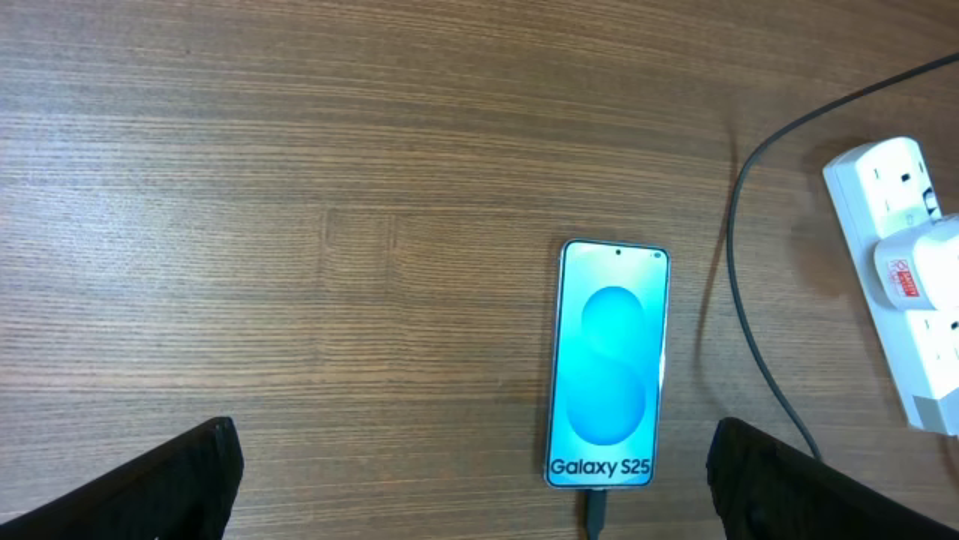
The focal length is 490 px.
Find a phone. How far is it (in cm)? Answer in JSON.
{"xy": [615, 275], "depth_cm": 29.1}
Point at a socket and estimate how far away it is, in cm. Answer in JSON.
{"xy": [877, 177], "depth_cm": 31.4}
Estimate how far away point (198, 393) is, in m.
0.249
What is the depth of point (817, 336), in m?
0.334
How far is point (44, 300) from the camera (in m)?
0.235
